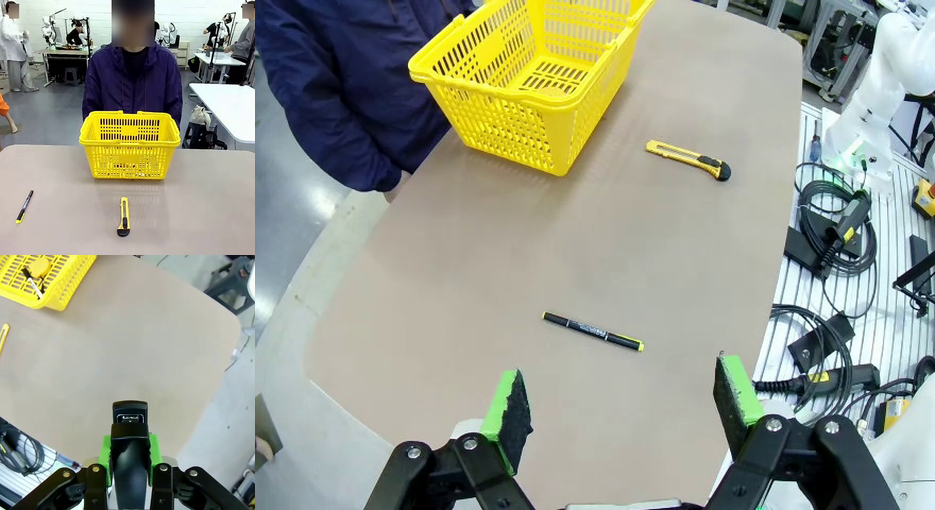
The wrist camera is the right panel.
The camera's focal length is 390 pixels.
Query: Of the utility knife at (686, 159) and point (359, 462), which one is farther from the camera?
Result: point (359, 462)
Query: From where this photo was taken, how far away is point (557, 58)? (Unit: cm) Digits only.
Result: 70.4
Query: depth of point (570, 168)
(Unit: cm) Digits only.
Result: 59.5
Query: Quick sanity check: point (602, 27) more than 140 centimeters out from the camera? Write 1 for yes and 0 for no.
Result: 0
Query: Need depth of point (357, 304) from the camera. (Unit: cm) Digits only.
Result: 48.9
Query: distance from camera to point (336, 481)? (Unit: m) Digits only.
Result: 1.083
